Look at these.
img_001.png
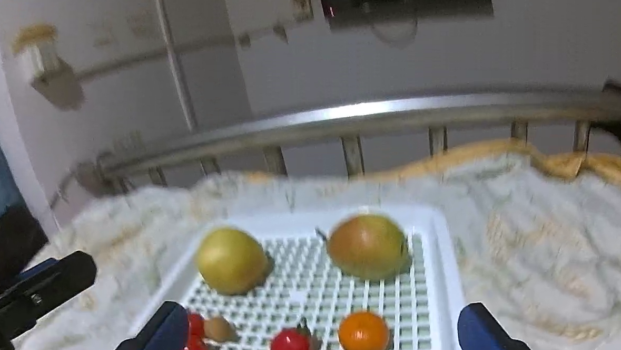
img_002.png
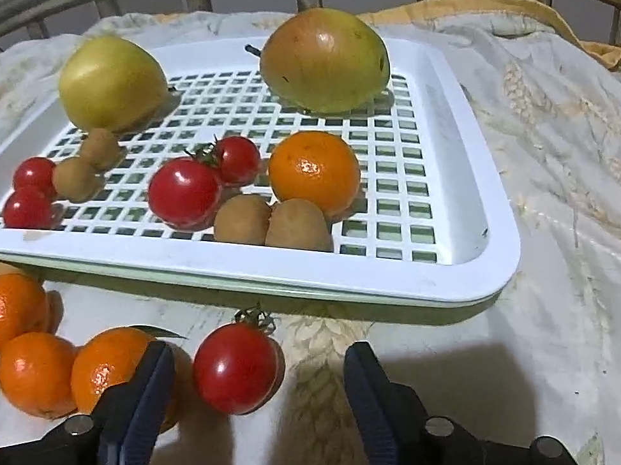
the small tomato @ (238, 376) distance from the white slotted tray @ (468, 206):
0.120 m
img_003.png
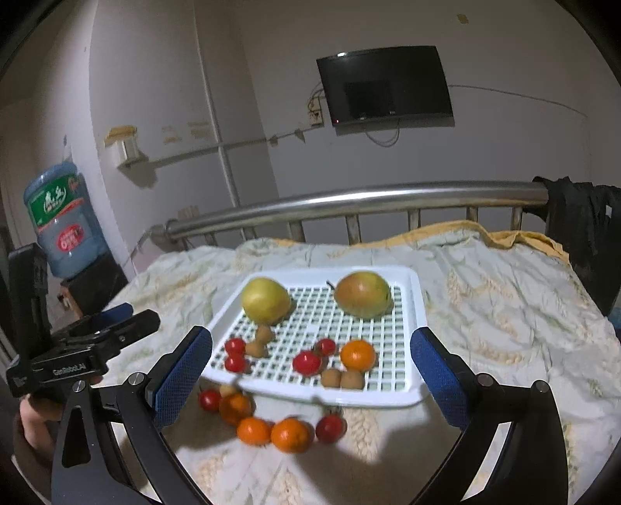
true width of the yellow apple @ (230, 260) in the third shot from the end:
0.078 m
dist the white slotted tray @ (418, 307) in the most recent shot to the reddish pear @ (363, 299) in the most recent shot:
0.078 m
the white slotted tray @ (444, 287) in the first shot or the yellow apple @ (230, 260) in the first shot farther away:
the yellow apple
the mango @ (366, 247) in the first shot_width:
0.081 m
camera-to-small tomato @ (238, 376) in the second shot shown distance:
0.123 m
